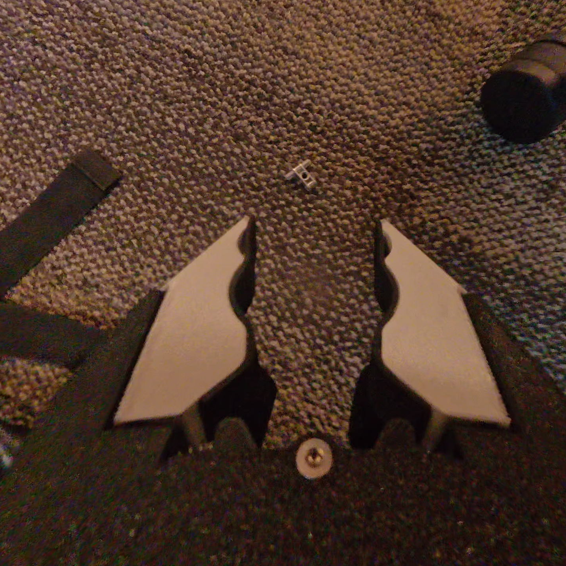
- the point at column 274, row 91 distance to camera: 25.4 centimetres
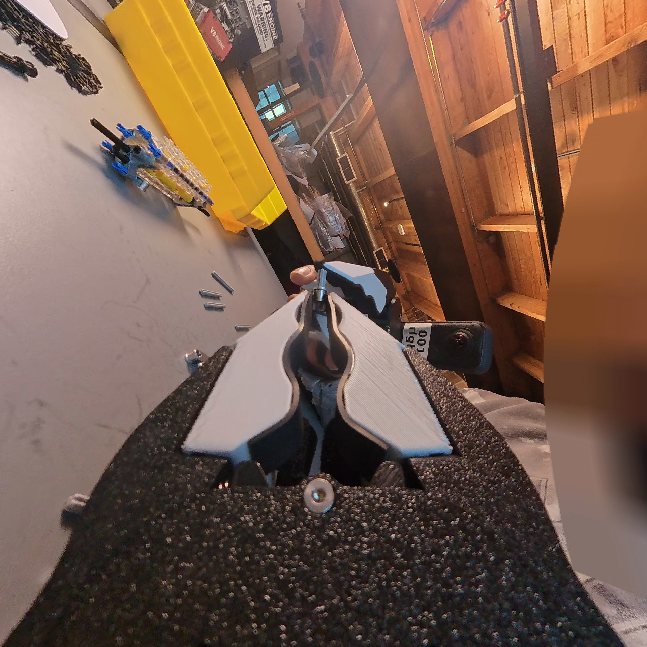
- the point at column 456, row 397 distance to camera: 7.8 centimetres
